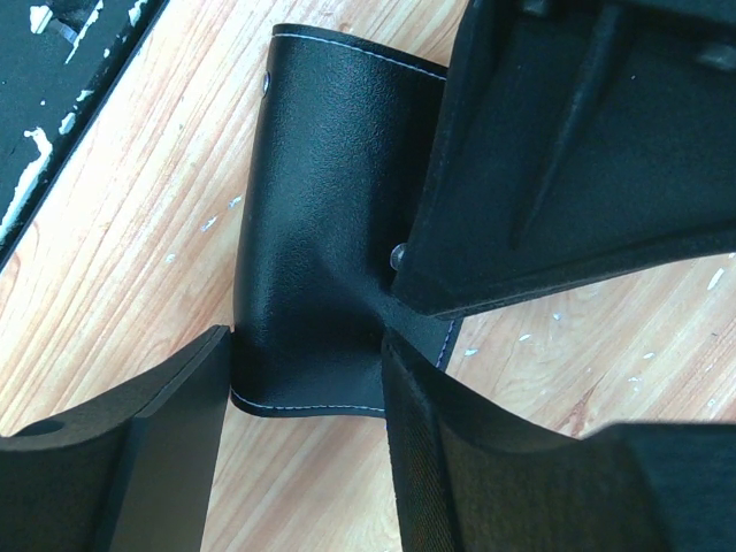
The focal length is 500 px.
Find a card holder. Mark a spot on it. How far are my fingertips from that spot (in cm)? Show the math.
Where the fingertips would meet: at (302, 338), depth ≈ 14.9 cm
Card holder: at (334, 173), depth ≈ 13.0 cm
Forward = object depth - fingertip depth = 13.0 - 14.9 = -1.9 cm
Right of the fingertips ≈ 0.9 cm
Down from the fingertips ≈ -4.6 cm
Total distance = √(forward² + right² + down²) = √((-1.9)² + 0.9² + (-4.6)²) = 5.1 cm
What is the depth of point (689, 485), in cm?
3.1
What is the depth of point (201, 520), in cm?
11.1
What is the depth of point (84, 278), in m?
0.155
